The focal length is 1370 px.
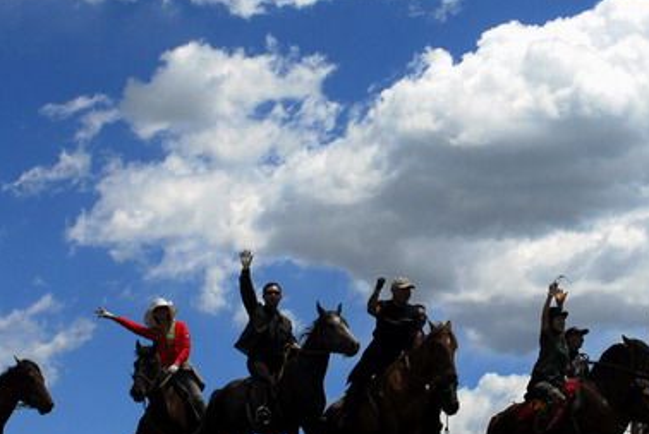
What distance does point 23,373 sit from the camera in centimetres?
2209

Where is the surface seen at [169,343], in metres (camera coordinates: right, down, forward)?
(-2.47, 2.03, 22.17)

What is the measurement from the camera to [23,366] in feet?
72.6

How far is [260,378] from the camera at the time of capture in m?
21.2

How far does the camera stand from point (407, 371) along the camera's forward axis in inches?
780

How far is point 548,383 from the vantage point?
2086cm

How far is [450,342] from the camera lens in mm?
19618

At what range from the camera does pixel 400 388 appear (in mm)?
19821

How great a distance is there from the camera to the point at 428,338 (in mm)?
19682

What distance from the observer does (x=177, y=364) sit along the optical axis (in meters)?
22.2

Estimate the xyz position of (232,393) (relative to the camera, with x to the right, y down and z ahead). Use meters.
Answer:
(-1.41, 2.72, 21.37)

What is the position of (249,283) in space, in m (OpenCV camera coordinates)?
(-1.15, 1.04, 21.44)
